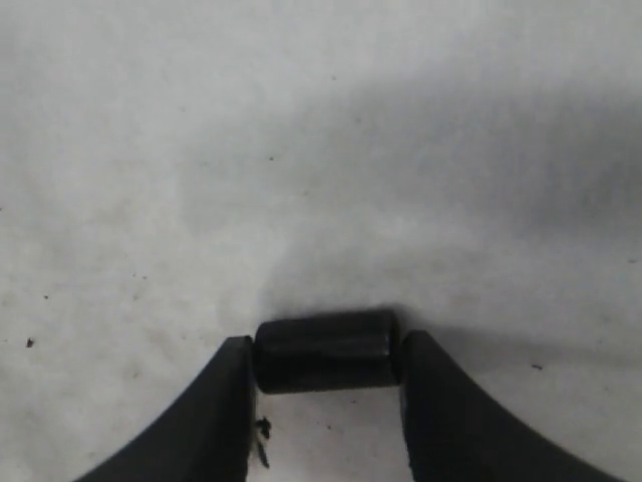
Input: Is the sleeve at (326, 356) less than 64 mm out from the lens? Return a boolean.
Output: False
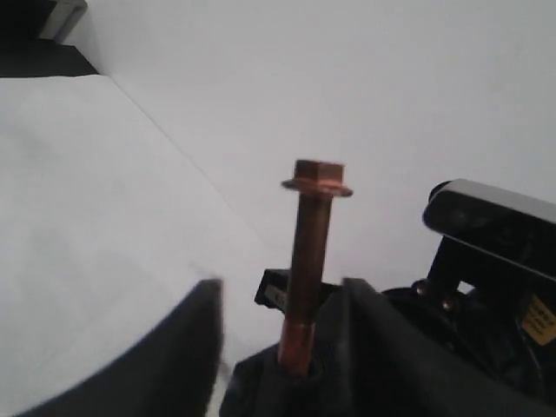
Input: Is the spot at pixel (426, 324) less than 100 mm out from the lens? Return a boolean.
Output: False
